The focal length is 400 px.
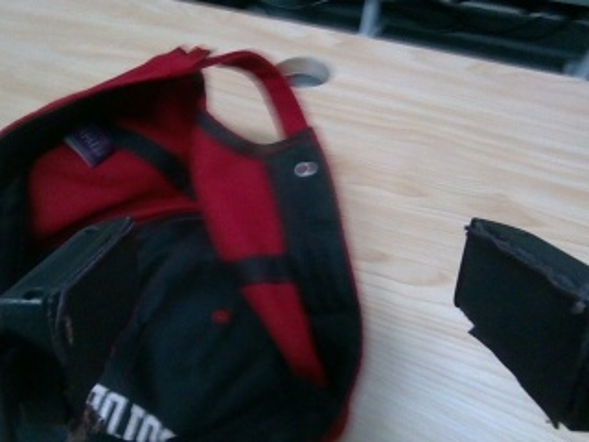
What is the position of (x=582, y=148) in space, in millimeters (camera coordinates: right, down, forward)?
(199, -51, 296)

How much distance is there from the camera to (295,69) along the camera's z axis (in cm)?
34.1

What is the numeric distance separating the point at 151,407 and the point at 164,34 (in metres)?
0.334

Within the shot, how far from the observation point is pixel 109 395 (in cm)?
16.4

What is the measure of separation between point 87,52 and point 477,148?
0.332 meters

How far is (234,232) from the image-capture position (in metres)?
0.195

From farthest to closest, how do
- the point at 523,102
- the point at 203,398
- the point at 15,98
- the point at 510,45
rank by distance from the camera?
the point at 510,45, the point at 523,102, the point at 15,98, the point at 203,398

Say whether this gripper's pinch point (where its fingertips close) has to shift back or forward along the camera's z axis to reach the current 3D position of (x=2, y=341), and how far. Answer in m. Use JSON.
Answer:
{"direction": "back", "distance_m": 0.054}

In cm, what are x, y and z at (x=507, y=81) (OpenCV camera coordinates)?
(17.3, -11.4, 34.4)

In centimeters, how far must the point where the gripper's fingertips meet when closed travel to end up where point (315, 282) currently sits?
7.2

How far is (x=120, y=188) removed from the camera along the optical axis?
0.213 metres

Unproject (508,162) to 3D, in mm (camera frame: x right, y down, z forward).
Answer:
(143, -39, 281)

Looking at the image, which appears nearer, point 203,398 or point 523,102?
point 203,398

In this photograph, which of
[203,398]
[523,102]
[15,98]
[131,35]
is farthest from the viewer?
[131,35]

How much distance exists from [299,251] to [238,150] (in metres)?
0.066

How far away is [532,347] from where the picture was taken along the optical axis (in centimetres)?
7.7

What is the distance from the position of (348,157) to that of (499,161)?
3.98 inches

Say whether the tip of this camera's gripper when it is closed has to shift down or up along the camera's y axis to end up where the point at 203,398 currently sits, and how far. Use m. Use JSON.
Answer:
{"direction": "down", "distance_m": 0.069}

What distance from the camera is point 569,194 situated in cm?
26.6

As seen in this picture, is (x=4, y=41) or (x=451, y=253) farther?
(x=4, y=41)

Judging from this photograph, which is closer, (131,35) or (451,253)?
(451,253)

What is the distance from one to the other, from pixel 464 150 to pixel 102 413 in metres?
0.267

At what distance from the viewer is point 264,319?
7.17 inches

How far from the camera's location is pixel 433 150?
285 millimetres

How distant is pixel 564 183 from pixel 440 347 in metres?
0.153

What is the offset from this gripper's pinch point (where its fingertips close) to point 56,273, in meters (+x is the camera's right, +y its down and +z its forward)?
(-0.039, 0.003, -0.047)

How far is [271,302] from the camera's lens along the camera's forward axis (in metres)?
0.181
